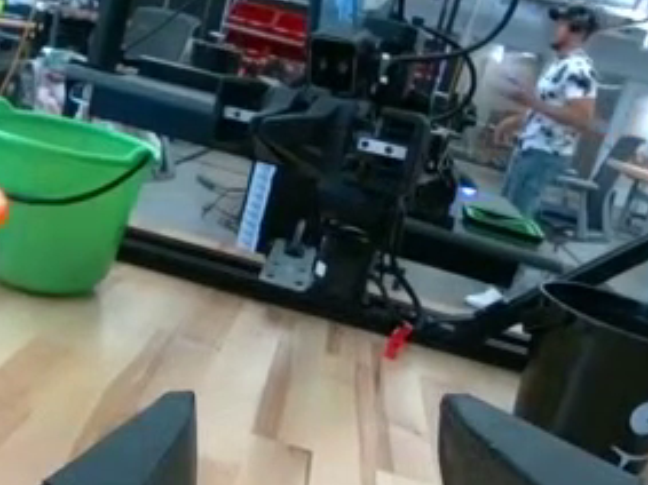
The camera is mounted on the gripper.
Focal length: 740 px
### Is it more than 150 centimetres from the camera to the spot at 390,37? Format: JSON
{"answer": false}

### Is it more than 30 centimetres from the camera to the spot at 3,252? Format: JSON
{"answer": true}

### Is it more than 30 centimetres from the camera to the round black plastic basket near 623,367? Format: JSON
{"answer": true}

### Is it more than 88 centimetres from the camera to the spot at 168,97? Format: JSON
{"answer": true}

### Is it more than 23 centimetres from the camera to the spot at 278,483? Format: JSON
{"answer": true}

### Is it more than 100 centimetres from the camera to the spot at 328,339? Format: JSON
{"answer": false}

